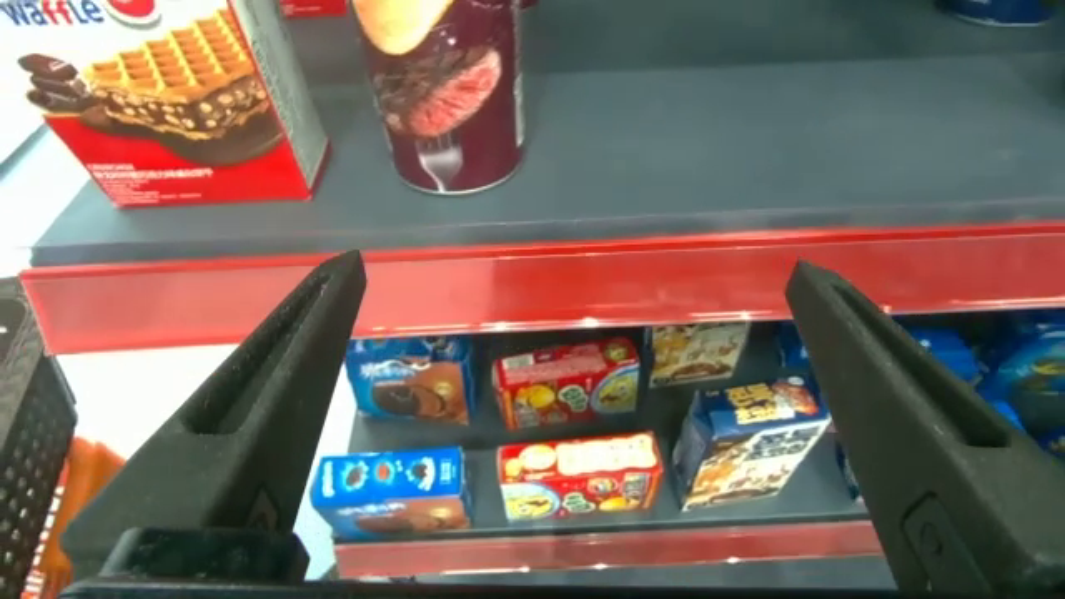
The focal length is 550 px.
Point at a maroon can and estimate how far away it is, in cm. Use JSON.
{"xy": [441, 44], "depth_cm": 19.5}
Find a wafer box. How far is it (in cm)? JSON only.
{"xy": [160, 80], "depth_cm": 20.1}
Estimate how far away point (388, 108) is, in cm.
22.2
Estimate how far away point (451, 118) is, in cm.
21.7
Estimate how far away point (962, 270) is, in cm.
23.4
